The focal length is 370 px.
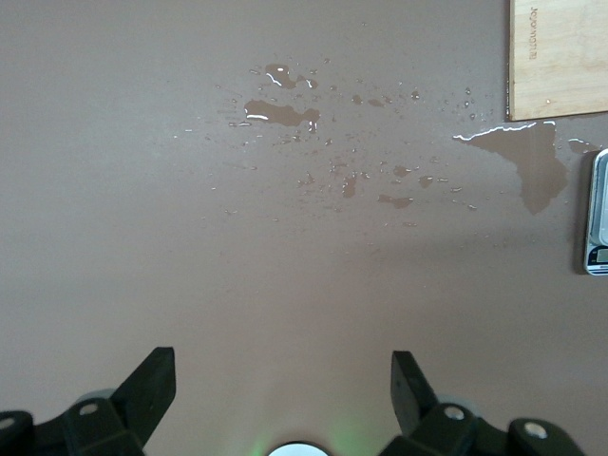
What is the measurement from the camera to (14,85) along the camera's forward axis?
1.874ft

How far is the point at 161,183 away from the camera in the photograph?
600 millimetres

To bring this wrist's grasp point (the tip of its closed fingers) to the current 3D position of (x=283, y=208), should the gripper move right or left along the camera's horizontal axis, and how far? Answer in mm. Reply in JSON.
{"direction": "left", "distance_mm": 28}

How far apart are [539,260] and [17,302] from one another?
2.980ft

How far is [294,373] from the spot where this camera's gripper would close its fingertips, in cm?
53.9

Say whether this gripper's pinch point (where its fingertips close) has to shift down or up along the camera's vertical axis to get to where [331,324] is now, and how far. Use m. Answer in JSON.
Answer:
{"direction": "down", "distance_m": 0.100}

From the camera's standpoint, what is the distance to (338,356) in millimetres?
658

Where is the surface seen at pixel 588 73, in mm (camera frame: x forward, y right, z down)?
(538, 414, -233)

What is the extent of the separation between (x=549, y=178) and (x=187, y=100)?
0.588 metres

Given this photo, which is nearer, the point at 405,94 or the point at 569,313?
the point at 405,94

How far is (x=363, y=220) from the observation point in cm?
60.6

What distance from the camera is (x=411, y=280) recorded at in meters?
0.626

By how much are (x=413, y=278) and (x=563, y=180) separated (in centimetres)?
28.5

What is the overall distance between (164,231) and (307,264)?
24.6 centimetres

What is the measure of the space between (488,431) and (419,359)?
23.50 inches

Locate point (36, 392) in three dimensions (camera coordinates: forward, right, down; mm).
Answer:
(685, -507, 302)

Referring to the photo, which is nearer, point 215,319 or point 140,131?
point 140,131

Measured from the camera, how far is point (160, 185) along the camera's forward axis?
60.0 centimetres

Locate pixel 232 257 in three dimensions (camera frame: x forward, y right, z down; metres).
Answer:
(0.624, -0.126, 0.044)

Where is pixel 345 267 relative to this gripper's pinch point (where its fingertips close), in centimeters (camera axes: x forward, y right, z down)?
(45.9, 7.5, -0.3)

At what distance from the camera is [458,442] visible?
0.092m

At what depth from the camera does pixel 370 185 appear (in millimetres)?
594

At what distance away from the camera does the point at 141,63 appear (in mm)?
561

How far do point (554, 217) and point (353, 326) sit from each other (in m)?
0.378
